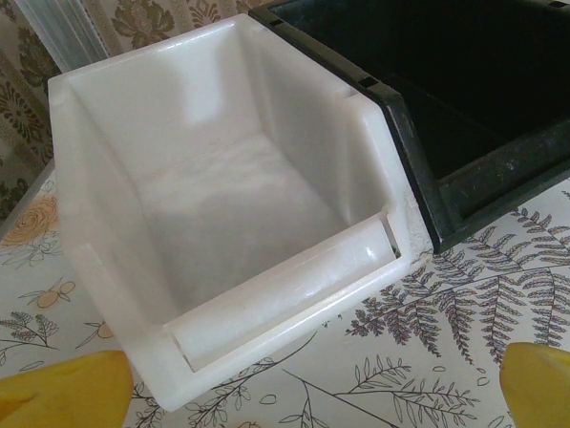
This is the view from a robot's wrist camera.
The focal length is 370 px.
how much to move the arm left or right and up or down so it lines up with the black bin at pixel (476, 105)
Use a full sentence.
Lining up the fingers on the black bin at pixel (476, 105) means moving them 11cm right and 4cm up.

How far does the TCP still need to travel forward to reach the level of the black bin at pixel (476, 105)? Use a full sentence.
Counting only the direction the gripper points, the black bin at pixel (476, 105) is ahead of the jaw tips by 19cm.

